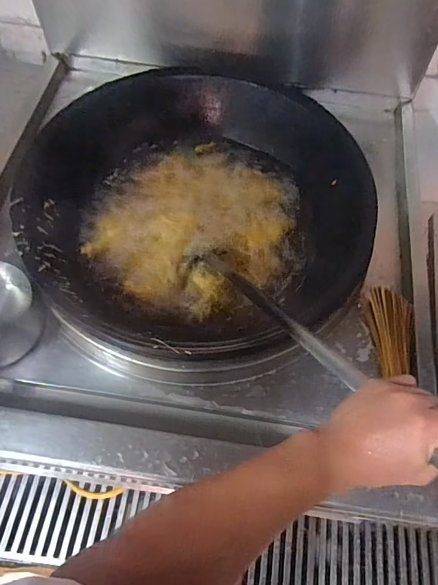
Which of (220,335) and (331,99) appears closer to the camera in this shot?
(220,335)

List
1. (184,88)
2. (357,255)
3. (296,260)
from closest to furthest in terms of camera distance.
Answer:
(357,255), (296,260), (184,88)

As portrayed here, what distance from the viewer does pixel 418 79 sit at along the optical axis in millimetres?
1122

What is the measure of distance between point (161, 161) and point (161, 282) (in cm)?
36.4

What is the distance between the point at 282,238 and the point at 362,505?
0.619m

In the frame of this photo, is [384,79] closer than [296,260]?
No

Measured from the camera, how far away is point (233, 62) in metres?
1.218

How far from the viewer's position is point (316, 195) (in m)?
1.044

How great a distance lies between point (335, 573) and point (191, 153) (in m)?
1.434

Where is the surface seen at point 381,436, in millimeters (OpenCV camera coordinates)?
(144, 127, 350)

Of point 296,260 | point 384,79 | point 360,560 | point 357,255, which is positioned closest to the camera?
point 357,255

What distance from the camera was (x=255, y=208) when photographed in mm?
1055

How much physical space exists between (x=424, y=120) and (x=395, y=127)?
0.834 ft

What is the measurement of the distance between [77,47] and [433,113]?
109.1 cm

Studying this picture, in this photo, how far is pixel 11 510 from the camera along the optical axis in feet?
4.601

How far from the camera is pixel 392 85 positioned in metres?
1.214

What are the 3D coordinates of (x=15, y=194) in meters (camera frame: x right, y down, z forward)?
(-0.425, -0.203, 0.893)

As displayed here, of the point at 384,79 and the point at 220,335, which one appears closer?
the point at 220,335

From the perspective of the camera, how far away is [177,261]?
3.253 ft

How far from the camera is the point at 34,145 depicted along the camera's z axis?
959 millimetres

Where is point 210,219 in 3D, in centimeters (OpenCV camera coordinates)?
(-1.9, -17.8, 103.1)

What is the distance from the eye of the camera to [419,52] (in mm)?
1103

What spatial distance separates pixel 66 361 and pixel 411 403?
2.287 ft
